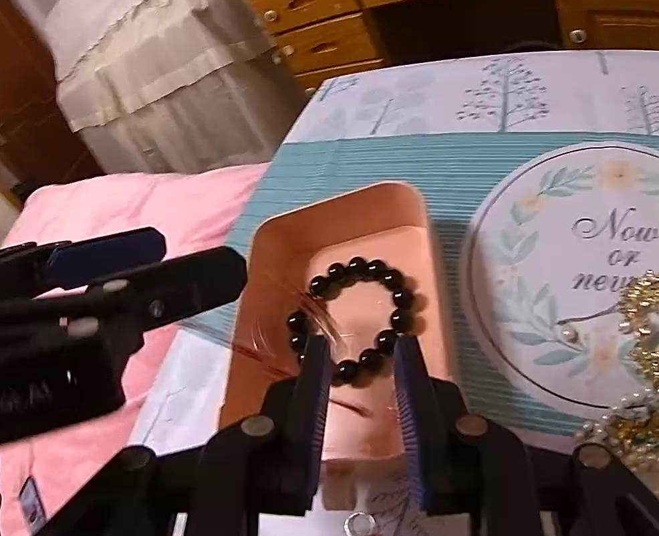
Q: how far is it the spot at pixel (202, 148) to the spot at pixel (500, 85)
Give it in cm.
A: Looks like 143.3 centimetres.
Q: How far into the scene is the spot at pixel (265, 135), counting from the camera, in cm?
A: I'd say 133.4 centimetres.
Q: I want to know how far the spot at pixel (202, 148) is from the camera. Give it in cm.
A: 156.2 centimetres or so.
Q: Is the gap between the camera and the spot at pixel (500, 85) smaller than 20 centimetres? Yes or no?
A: No.
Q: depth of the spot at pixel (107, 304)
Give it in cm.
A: Roughly 9.1 centimetres.
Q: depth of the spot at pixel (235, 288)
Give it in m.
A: I'd say 0.132 metres.
